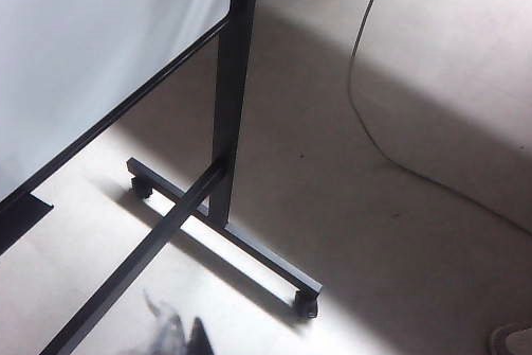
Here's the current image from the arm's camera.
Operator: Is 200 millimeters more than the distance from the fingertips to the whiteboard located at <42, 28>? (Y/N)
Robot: N
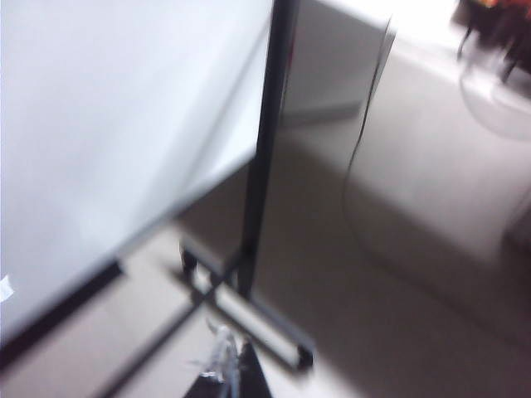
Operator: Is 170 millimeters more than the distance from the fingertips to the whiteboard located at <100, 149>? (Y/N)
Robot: N
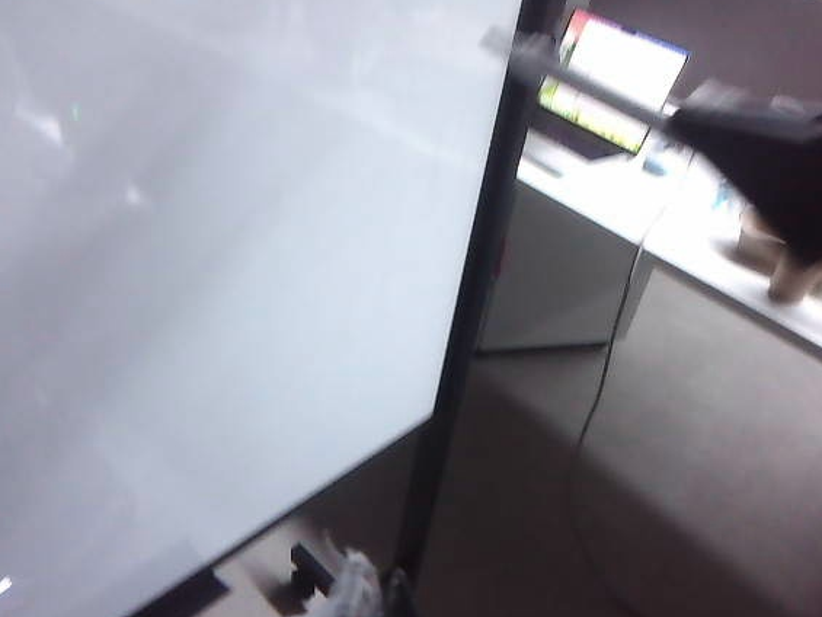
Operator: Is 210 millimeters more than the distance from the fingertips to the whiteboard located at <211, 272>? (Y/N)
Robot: N
